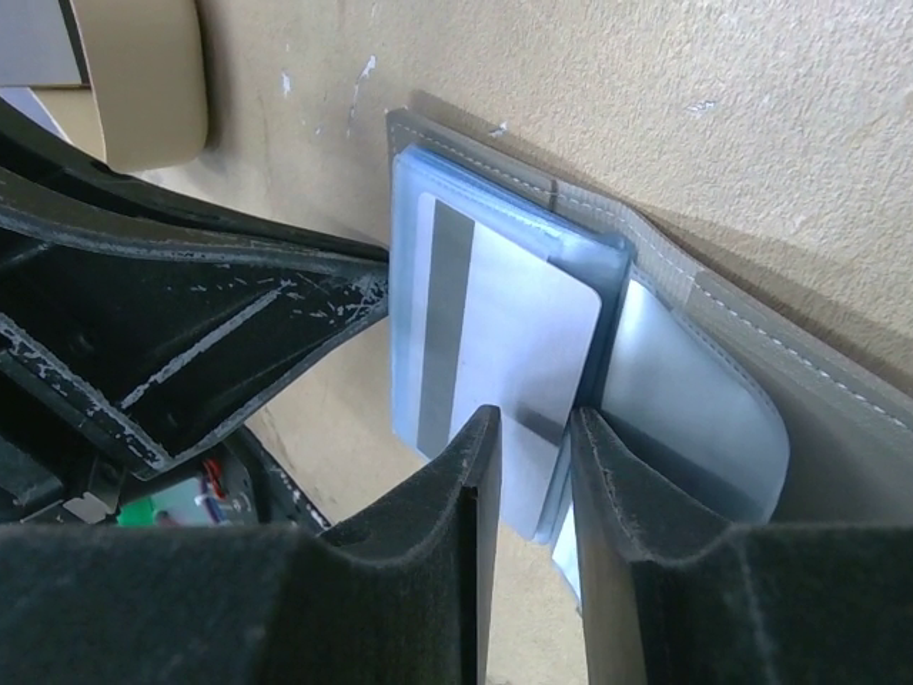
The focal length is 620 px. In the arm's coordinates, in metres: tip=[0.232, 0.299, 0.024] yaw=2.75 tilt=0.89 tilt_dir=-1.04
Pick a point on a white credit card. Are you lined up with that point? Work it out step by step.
White credit card: at (495, 314)
Where the gripper would land if it went straight down: (534, 416)
Offset right in the picture ≈ -0.010 m
Offset up in the picture ≈ 0.024 m
Picture right, in the arm's axes = (cos(yaw), sin(yaw)) = (cos(2.75), sin(2.75)) = (-0.924, 0.382)
Picture up, in the arm's axes = (-sin(yaw), cos(yaw)) = (-0.382, -0.924)
Move = offset right · picture right + offset up · picture up = -0.010 · (-0.924, 0.382) + 0.024 · (-0.382, -0.924) = (0.000, -0.026) m
Goal = tip + move = (0.232, 0.299) + (0.000, -0.026) = (0.232, 0.273) m
Length of the move = √(0.000² + (-0.026)²) = 0.026 m
Lined up (within 0.02 m)? 0.026 ≥ 0.02, so no
